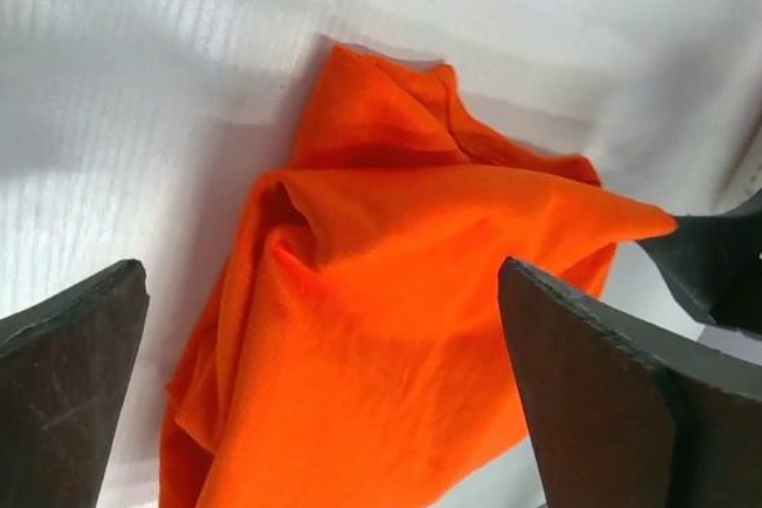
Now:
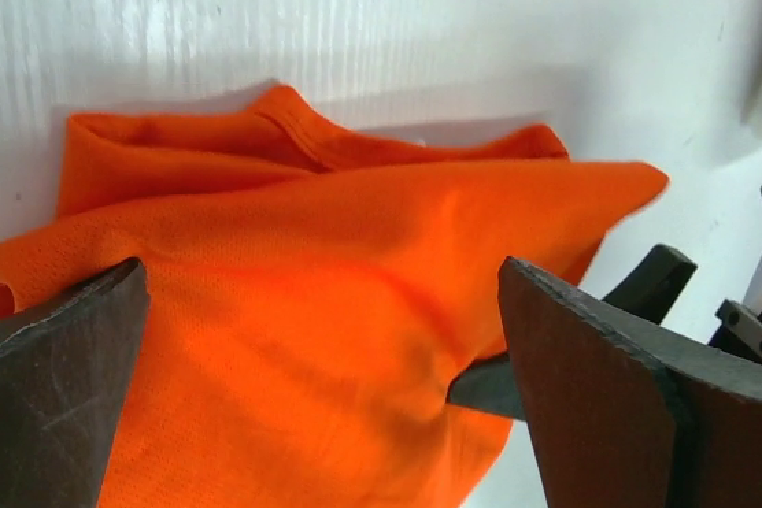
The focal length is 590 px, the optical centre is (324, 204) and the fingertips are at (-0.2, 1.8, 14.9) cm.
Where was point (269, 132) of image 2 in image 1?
[440, 91]
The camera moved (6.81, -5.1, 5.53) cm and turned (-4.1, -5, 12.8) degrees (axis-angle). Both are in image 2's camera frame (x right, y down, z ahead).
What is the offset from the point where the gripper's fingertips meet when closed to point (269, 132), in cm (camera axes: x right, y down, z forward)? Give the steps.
In image 1: (440, 91)
Lens distortion: small
With the camera's turn undone = (440, 91) rotated by (4.1, 5, -12.8) degrees = (463, 14)
Shift in x = 463 - 269 = 194 px
Pixels from centre = 463 - 324 = 139 px
Depth = (focal length · move right - pixels from centre · move ahead) / shift = (590 · 6.81 - 139 · 5.53) / 194 = (4017.9 - 768.67) / 194 = 3249.23 / 194 = 16.7 cm
Right of the camera = (x - centre x) · depth / focal length = (269 - 324) · 16.7 / 590 = -1.6 cm
Down from the camera = (y - centre y) · depth / focal length = (132 - 204) · 16.7 / 590 = -2.0 cm
From the fingertips = (right, down, depth) - fingertips = (-1.6, -2.0, 16.7) - (-0.2, 1.8, 14.9) = (-1.4, -3.8, 1.8) cm
Between the fingers? no
